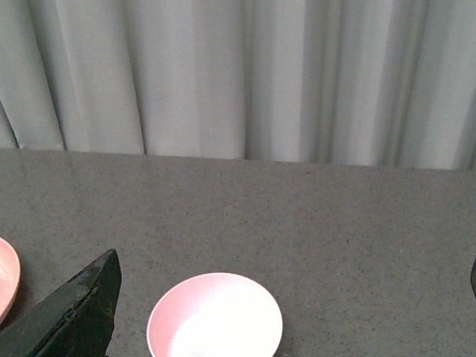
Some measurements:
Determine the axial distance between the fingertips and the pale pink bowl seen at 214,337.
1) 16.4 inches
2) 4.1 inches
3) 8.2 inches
3
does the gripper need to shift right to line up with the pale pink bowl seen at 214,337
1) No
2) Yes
1
